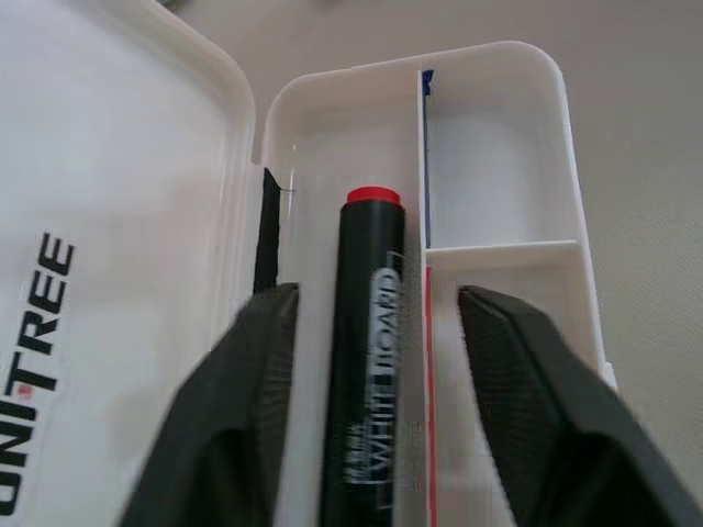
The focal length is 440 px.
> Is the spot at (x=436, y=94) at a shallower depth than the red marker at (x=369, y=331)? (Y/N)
N.
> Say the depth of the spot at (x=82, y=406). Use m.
0.10 m.
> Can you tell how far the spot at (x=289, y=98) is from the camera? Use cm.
14 cm.
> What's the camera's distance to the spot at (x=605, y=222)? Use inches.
4 in.
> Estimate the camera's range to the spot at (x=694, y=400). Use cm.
10 cm.
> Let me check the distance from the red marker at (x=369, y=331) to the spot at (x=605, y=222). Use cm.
7 cm.
